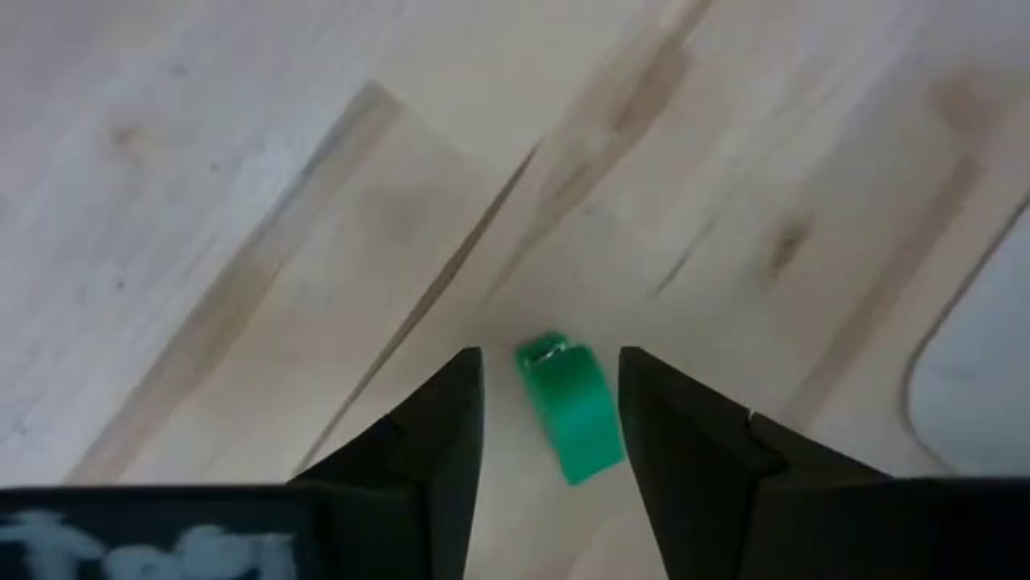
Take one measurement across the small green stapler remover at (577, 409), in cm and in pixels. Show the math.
True size: about 4.0 cm
Edge pixels: (542, 334), (604, 468)
Size in pixels = sqrt((604 - 542)^2 + (468 - 334)^2) = 148 px
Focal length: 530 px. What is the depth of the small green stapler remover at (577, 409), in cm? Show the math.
Distance from the camera = focal length * true size / size in pixels = 530 * 4.0 / 148 = 14.3 cm
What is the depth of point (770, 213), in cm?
16.4
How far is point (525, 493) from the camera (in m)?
0.156
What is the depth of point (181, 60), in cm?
12.1
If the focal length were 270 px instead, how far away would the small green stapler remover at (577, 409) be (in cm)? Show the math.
Distance from the camera = focal length * true size / size in pixels = 270 * 4.0 / 148 = 7.3 cm
